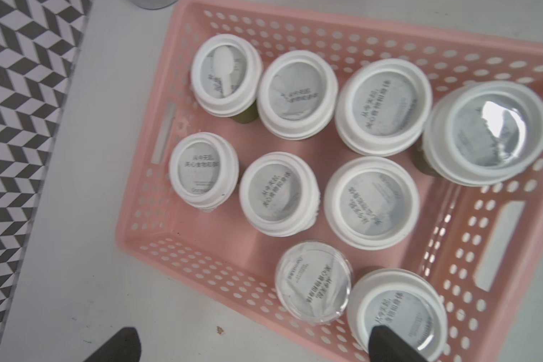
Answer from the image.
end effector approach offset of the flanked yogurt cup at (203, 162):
7 inches
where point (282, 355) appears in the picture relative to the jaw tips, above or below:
below
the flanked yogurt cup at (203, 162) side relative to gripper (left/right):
left
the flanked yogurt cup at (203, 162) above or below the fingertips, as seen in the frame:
above
